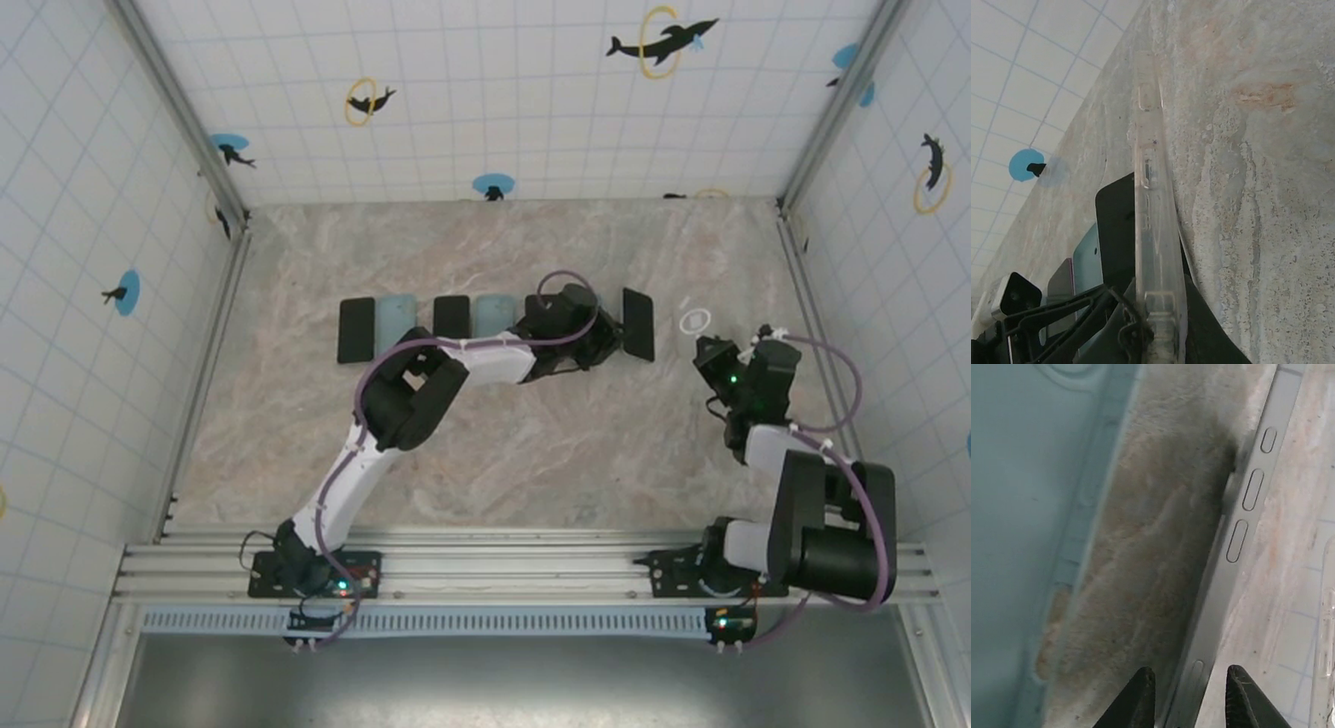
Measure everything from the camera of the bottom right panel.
[request] In this camera frame, is the teal case near <992, 535> above or below where the gripper is pointing, i.e. should it move up or down?
[reply] Up, in its own frame.
[request] Estimate how far the teal case near <992, 535> sits to the left or right of the gripper tips.
[reply] Just about 1.6 inches to the left.
